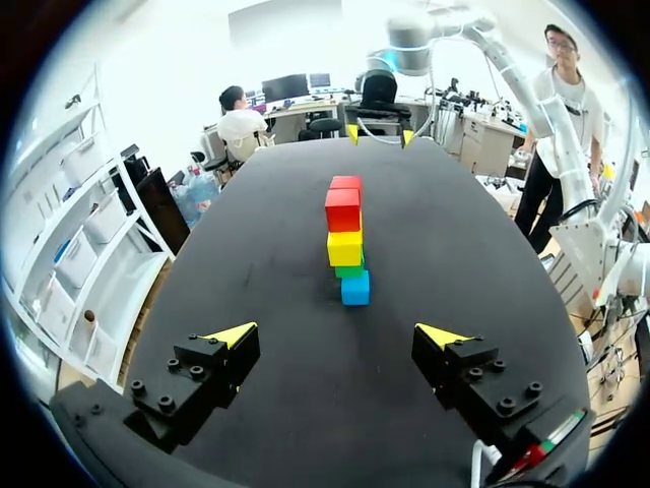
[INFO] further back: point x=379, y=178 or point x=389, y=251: Point x=379, y=178
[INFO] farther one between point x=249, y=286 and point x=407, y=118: Point x=407, y=118
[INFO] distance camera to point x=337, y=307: 24.5 centimeters
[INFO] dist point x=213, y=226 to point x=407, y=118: 45.6 centimeters
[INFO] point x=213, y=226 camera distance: 39.2 centimeters
